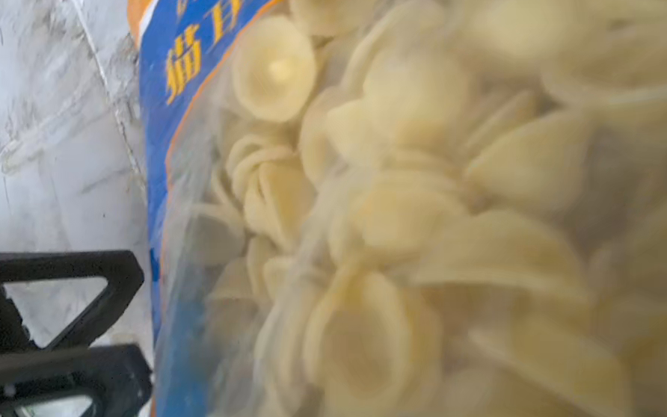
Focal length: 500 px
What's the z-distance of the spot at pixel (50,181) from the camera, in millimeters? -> Around 306 mm
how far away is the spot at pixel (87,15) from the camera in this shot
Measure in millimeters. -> Around 286 mm
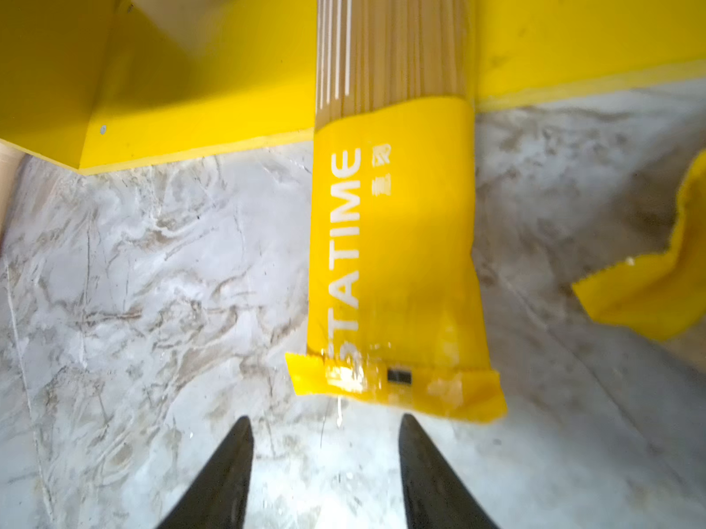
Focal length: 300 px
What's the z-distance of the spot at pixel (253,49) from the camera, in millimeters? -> Around 213 mm
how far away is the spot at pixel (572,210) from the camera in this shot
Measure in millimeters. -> Around 140 mm
